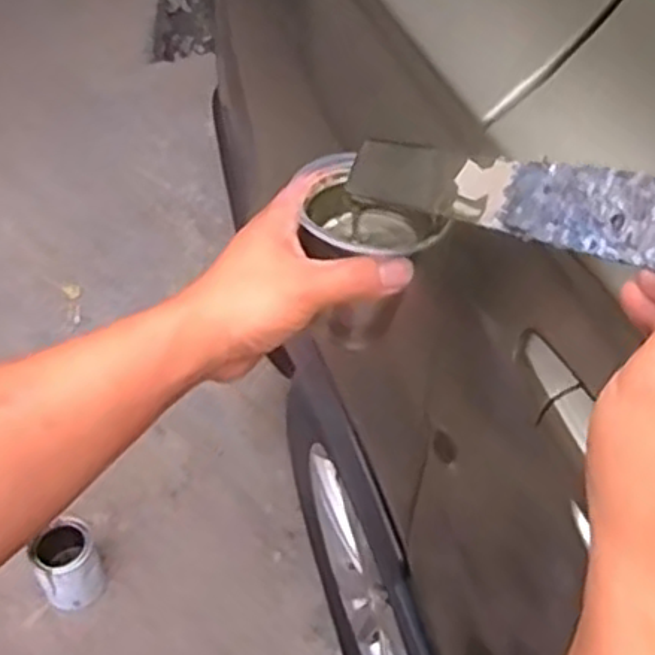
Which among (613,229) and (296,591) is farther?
(296,591)

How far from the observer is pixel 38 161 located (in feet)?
7.15

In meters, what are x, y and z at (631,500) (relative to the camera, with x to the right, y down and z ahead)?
(0.091, 0.052, 0.267)

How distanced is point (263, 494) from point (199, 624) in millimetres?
265

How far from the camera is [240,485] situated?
167.7cm

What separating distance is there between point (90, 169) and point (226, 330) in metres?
1.82

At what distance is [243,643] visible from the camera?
1.46m

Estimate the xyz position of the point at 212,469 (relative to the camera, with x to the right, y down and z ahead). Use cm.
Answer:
(-22.5, 27.4, 171.3)

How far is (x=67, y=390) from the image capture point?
0.40 m

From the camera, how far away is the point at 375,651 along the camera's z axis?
128.8cm

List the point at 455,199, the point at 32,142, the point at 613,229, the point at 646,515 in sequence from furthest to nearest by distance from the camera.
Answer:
1. the point at 32,142
2. the point at 455,199
3. the point at 613,229
4. the point at 646,515

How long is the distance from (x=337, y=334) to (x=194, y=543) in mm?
1151

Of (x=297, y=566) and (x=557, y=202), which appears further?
(x=297, y=566)

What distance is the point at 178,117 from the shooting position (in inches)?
88.31

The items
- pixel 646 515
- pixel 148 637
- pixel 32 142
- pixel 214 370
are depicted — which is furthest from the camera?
pixel 32 142

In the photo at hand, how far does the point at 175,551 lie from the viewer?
1.58 meters

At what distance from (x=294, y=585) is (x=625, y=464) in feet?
4.33

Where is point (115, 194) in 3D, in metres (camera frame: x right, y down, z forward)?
(-0.509, -0.320, 2.071)

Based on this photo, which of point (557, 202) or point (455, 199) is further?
point (455, 199)

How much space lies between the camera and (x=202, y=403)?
1816 mm

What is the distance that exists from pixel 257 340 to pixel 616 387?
219 mm

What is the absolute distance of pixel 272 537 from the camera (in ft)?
5.21

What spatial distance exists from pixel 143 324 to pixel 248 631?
1159 mm
